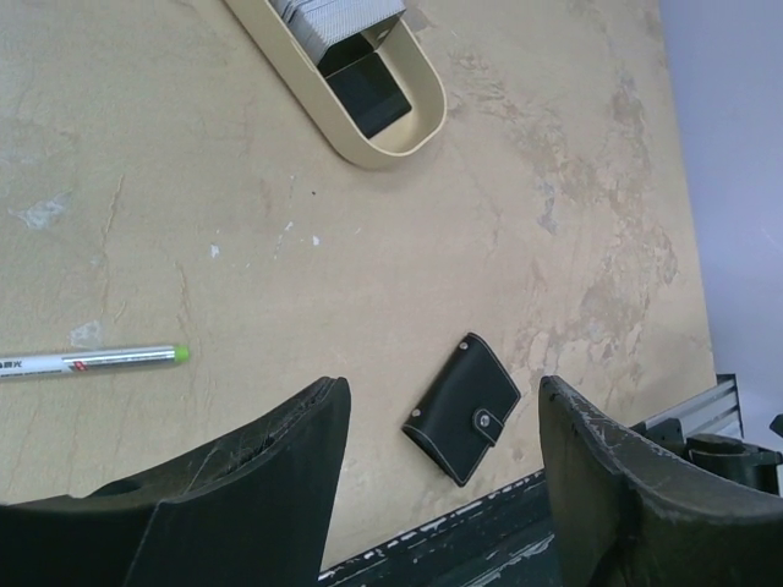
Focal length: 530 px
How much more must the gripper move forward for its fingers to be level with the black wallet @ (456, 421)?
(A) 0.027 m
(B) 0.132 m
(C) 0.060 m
B
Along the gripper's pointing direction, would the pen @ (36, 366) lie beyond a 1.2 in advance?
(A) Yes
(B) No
A
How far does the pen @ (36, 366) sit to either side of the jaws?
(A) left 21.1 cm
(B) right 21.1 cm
A
